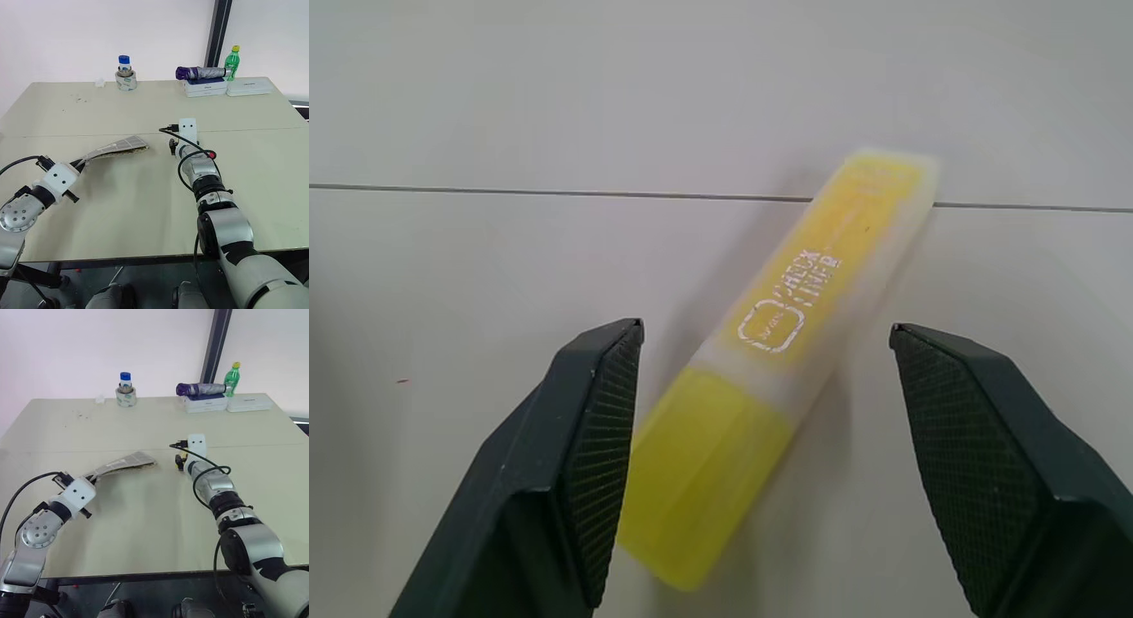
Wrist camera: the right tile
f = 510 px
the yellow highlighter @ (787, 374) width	3 centimetres
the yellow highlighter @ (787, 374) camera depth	11 centimetres
